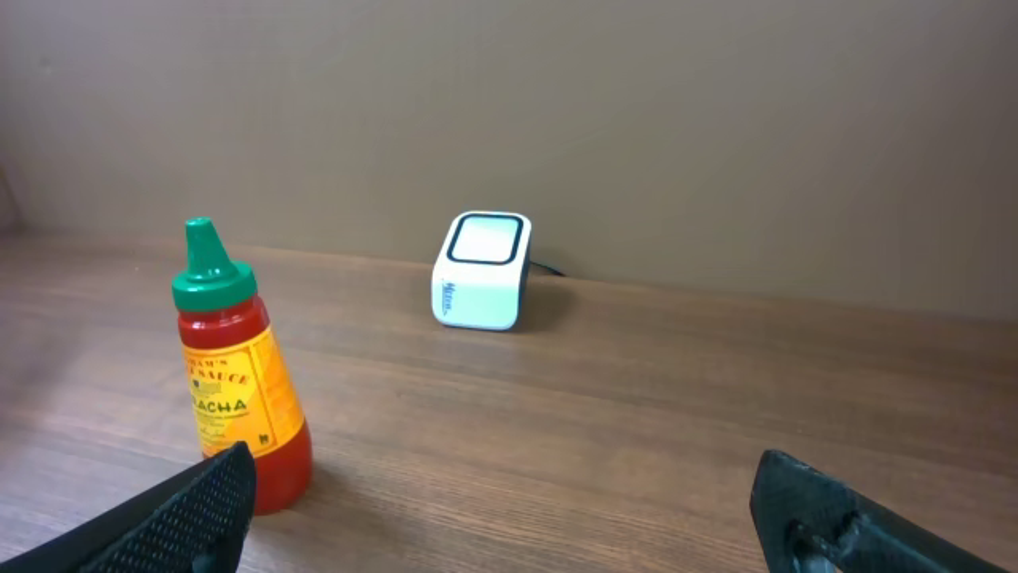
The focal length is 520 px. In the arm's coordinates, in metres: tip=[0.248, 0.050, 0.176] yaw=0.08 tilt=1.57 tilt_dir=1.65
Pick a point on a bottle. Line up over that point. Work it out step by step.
Bottle: pixel (245, 403)
Spot straight below the gripper: below the image
Offset right in the image ~ -0.144 m
Offset up in the image ~ 0.156 m
Image right, in the arm's axes = (cos(yaw), sin(yaw)) = (cos(0.08), sin(0.08)) = (0.997, 0.080)
Image up, in the arm's axes = (-sin(yaw), cos(yaw)) = (-0.080, 0.997)
Move = offset right * image right + offset up * image up = -0.144 * (0.997, 0.080) + 0.156 * (-0.080, 0.997) = (-0.156, 0.144) m
Target = tip + move = (0.248, 0.050) + (-0.156, 0.144) = (0.092, 0.194) m
Length of the move = sqrt((-0.156)**2 + 0.144**2) = 0.212 m
Already lined up (within 0.02 m)? 0.212 >= 0.02, so no
